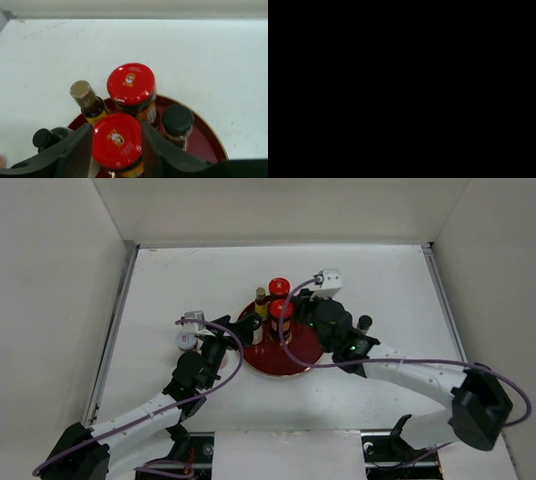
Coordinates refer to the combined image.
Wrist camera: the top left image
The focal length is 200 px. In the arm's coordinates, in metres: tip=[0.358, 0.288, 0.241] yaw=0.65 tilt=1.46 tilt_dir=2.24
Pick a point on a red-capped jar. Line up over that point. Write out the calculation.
Red-capped jar: pixel (117, 136)
Spot straight below the gripper: (134, 159)
Offset right in the picture ≈ -0.018 m
Offset up in the picture ≈ 0.028 m
Picture right, in the arm's axes = (cos(yaw), sin(yaw)) = (cos(0.65), sin(0.65)) = (0.796, 0.605)
Picture up, in the arm's axes = (-sin(yaw), cos(yaw)) = (-0.605, 0.796)
Move = offset right · picture right + offset up · picture up = -0.018 · (0.796, 0.605) + 0.028 · (-0.605, 0.796) = (-0.031, 0.011) m
New position = tip + move = (0.358, 0.288) + (-0.031, 0.011) = (0.327, 0.299) m
Distance to move = √((-0.031)² + 0.011²) = 0.033 m
Lined up before moving (within 0.02 m)? 0.033 ≥ 0.02, so no
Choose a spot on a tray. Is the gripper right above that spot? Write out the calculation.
Tray: pixel (203, 145)
Spot straight below the gripper: (134, 159)
Offset right in the picture ≈ 0.097 m
Offset up in the picture ≈ 0.055 m
Picture right, in the arm's axes = (cos(yaw), sin(yaw)) = (cos(0.65), sin(0.65)) = (0.796, 0.605)
Picture up, in the arm's axes = (-sin(yaw), cos(yaw)) = (-0.605, 0.796)
Move = offset right · picture right + offset up · picture up = 0.097 · (0.796, 0.605) + 0.055 · (-0.605, 0.796) = (0.044, 0.102) m
New position = tip + move = (0.358, 0.288) + (0.044, 0.102) = (0.402, 0.390) m
Distance to move = √(0.044² + 0.102²) = 0.111 m
Lined up (within 0.02 m)? 0.111 ≥ 0.02, so no
